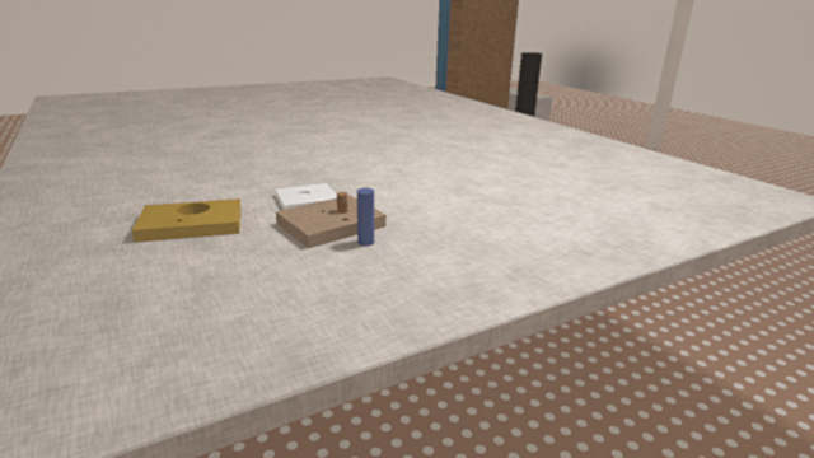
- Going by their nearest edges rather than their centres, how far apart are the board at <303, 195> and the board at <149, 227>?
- 5.6 cm
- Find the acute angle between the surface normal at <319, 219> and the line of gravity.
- 0 deg
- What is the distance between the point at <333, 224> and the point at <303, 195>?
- 14.8 cm
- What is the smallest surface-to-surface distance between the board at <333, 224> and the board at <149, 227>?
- 4.7 cm
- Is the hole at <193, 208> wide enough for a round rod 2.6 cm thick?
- yes
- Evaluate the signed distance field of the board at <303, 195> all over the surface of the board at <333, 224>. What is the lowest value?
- 1.2 cm
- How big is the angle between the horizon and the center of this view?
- 24 deg
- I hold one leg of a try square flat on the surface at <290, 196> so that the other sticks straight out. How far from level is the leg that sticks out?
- 89 deg
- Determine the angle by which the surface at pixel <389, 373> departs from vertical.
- 0 deg
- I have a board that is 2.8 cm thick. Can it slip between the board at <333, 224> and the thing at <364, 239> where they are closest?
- no
